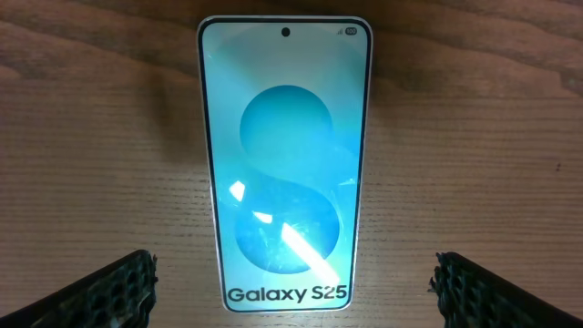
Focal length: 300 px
TCP centering move for the phone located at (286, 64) (metres; count right and up as positive):
0.00, 0.06
forward reach from the gripper tips to the phone (metres):
0.05
